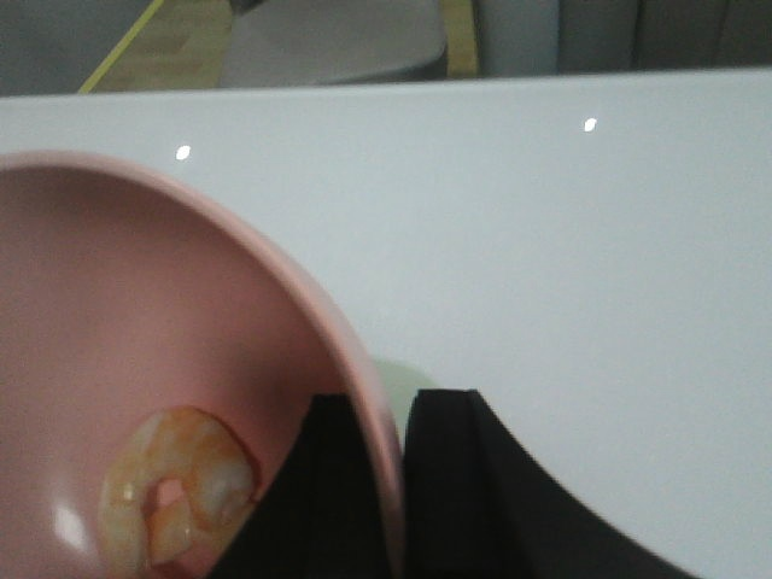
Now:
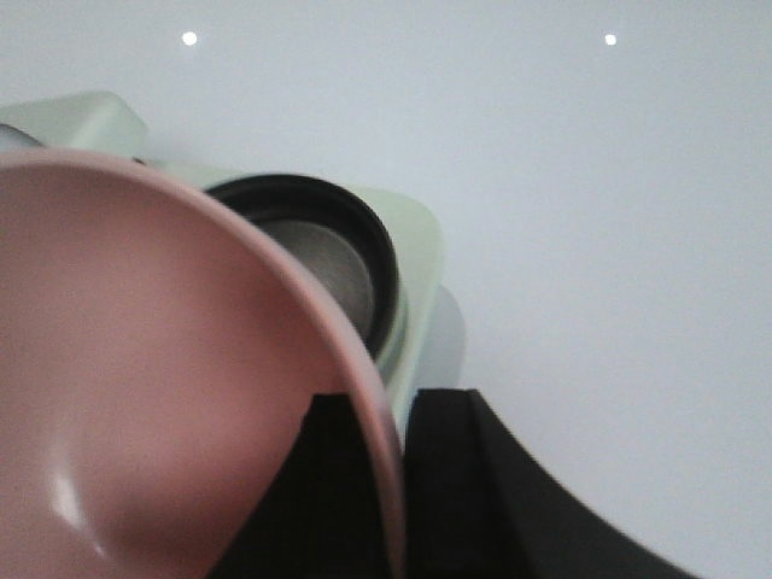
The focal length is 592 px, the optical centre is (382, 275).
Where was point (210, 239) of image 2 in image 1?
moved
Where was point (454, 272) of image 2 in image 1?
hidden
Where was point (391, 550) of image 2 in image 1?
on the gripper
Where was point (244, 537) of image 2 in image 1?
on the gripper
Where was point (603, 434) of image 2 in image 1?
out of view
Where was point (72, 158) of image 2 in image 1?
moved
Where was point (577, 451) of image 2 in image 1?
out of view
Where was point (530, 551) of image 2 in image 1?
on the gripper
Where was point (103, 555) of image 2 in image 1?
out of view
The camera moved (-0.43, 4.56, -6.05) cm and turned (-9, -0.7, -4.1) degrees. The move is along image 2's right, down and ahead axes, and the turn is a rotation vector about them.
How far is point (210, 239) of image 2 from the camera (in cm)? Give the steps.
In image 1: it moved, so can't triangulate
Depth by eye: about 13.2 cm
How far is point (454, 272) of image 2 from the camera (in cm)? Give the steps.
In image 1: hidden, so can't triangulate
Depth by eye: about 40.6 cm
